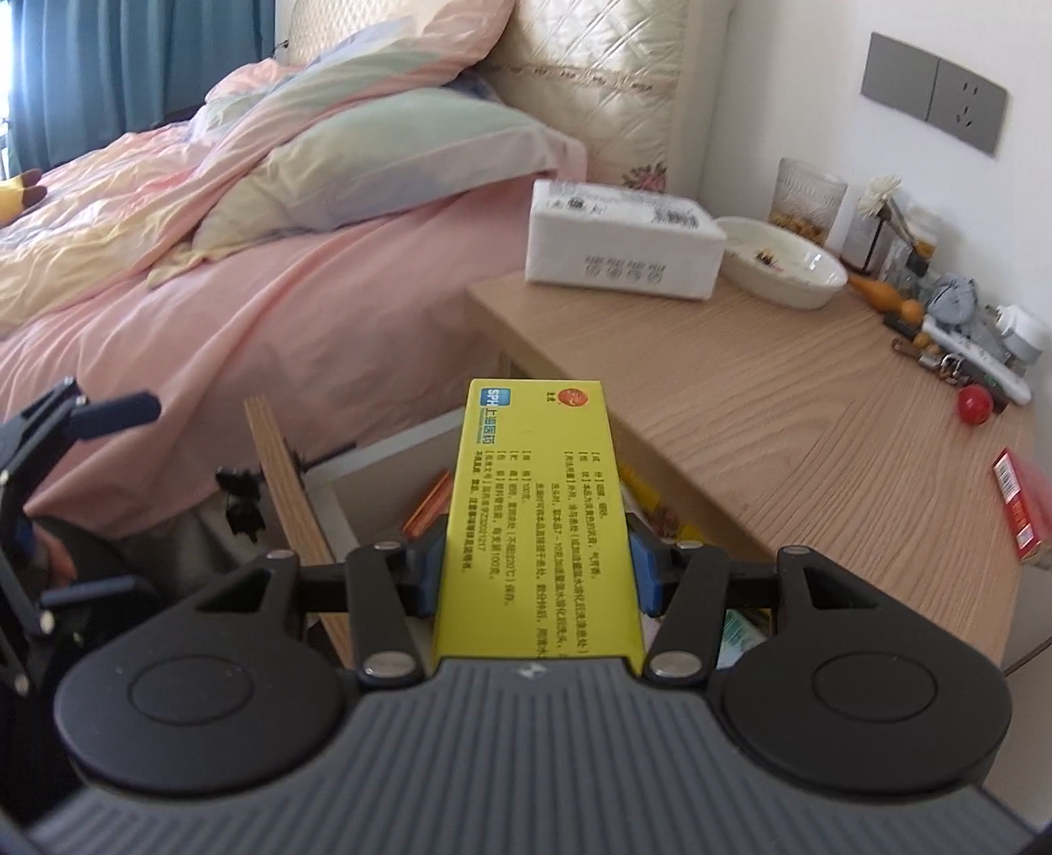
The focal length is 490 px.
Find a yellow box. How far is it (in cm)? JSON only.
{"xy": [538, 580], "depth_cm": 10.2}
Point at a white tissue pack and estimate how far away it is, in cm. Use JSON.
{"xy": [593, 235], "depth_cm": 30.3}
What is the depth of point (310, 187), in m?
0.397
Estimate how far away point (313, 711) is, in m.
0.045
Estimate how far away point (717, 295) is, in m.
0.347
